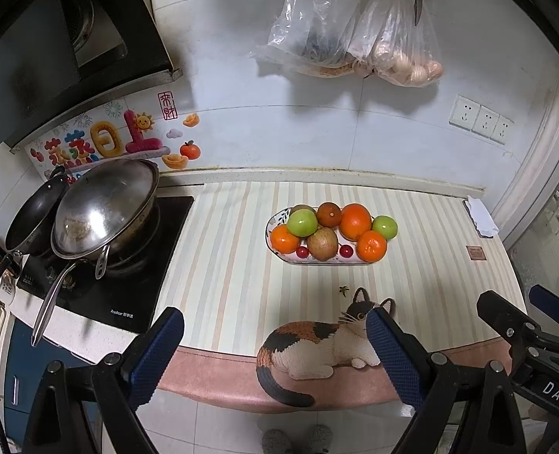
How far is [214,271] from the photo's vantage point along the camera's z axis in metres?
0.491

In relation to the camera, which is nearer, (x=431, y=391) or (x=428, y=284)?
(x=431, y=391)

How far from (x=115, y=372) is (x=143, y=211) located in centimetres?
42.5

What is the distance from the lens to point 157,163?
25.25 inches

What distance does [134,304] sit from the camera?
0.429 metres

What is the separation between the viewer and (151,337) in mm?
81

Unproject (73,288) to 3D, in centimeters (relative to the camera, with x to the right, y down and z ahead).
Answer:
(-56.4, 15.8, 44.5)

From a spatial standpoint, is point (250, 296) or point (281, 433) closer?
point (250, 296)

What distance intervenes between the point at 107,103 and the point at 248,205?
51.9cm

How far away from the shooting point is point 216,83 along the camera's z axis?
0.459 m

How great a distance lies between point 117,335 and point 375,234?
0.594 m

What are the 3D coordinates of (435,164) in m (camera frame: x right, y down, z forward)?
(0.468, -0.194, 0.581)

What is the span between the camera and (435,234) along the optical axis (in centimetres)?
54.2

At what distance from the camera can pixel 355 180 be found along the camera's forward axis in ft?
2.130

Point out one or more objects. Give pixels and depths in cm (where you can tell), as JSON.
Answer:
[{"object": "largest", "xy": [355, 222], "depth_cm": 47.9}, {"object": "oval white plate", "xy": [277, 220]}, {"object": "black pan", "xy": [34, 219]}, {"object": "lidded steel wok", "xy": [107, 207], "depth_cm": 38.9}, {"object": "cooktop", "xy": [118, 288], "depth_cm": 45.2}]

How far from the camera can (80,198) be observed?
369mm

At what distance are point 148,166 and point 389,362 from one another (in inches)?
23.26

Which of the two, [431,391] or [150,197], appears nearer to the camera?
[431,391]
